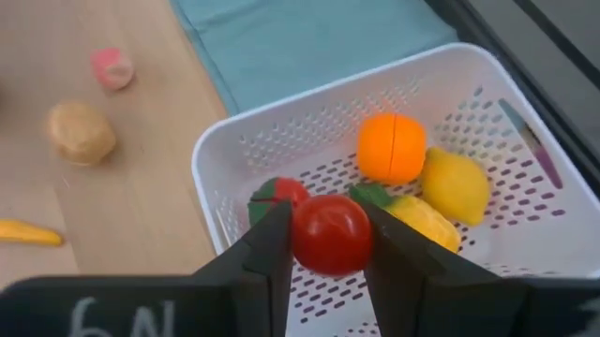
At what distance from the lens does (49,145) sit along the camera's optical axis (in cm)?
25.4

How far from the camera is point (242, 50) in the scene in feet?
0.93

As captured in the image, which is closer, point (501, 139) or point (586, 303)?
point (586, 303)

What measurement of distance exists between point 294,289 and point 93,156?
0.596ft

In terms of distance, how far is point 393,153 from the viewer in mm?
207

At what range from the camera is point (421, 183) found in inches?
9.15

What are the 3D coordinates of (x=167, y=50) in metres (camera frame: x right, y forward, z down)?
(-0.124, 0.285, -0.109)

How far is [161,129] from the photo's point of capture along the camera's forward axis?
261 millimetres

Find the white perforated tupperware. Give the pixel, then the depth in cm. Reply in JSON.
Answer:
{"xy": [246, 143], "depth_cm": 19.3}

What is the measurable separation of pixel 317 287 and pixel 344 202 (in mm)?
157

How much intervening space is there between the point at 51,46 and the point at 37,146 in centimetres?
10.1

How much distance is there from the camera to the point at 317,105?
190 millimetres

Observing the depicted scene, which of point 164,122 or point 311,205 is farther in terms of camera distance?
point 164,122

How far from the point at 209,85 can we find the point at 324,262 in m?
0.23

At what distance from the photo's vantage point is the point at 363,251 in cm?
8.5

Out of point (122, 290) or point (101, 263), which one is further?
point (101, 263)

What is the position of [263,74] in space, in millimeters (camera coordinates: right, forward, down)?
(-32, 277, -84)

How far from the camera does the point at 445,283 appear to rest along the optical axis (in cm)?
5.3
